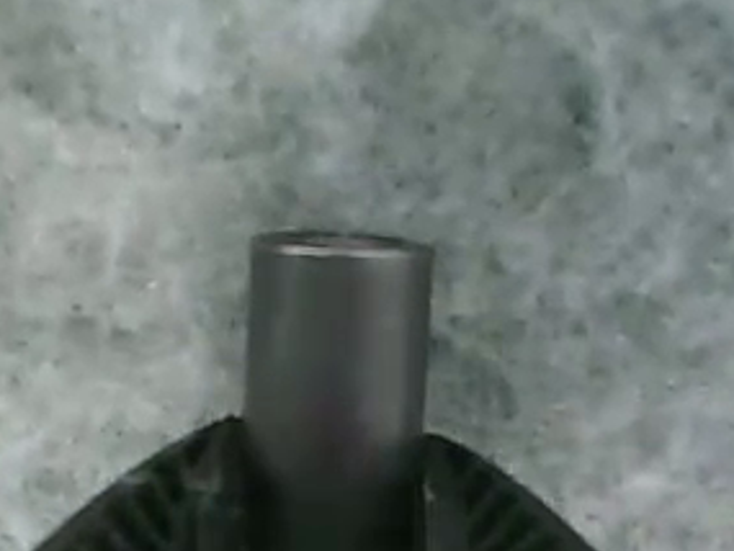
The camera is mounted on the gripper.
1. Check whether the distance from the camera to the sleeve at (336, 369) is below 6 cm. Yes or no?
No.
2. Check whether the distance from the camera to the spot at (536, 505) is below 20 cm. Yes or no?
Yes.
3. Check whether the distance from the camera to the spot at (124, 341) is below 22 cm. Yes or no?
Yes.
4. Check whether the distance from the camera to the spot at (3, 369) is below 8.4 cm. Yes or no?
No.
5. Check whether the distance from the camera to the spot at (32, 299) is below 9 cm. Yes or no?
No.
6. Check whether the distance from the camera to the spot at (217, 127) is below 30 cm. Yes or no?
Yes.
